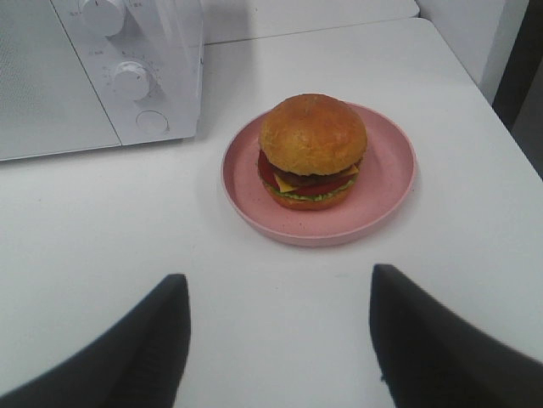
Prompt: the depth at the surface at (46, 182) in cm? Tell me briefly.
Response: Roughly 51.0 centimeters from the viewpoint.

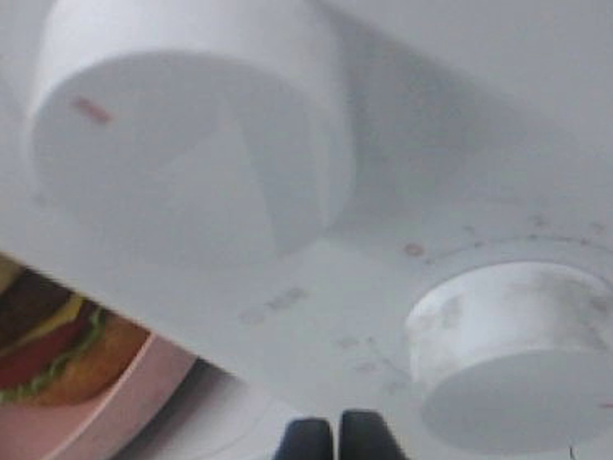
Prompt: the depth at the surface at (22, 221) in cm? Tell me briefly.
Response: Roughly 12.0 centimeters from the viewpoint.

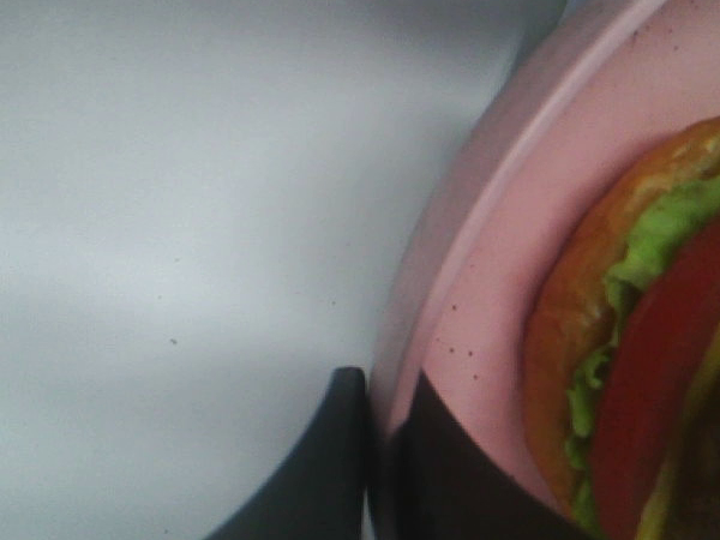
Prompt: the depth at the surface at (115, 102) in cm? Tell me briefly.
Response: Roughly 18.5 centimeters from the viewpoint.

